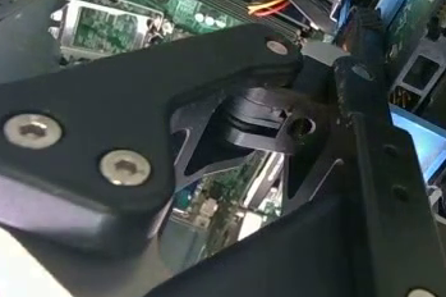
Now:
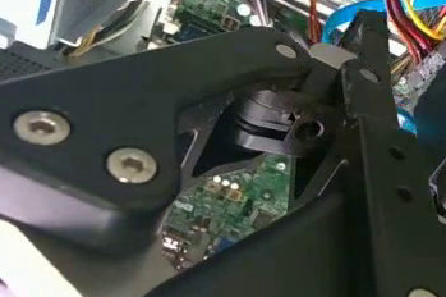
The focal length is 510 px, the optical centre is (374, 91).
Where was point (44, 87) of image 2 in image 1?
on the gripper
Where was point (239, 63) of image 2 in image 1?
on the gripper
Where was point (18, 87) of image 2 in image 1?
on the gripper
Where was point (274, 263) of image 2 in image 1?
on the gripper
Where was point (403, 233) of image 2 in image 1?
on the gripper
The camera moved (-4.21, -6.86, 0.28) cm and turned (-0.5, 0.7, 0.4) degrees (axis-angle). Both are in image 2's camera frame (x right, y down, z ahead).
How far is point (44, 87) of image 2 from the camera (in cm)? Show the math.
In image 1: it moves with the camera, so can't triangulate
Depth ≈ 7.0 cm
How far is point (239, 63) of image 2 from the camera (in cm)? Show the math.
In image 1: it moves with the camera, so can't triangulate
Depth ≈ 9.9 cm
